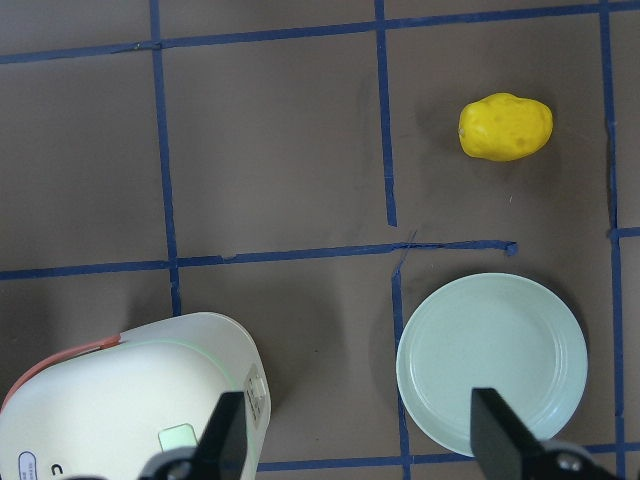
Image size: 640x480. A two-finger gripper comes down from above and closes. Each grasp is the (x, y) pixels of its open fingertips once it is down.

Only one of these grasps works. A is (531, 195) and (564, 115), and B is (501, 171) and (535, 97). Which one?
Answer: B

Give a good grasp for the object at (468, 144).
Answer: [[499, 171], [503, 87]]

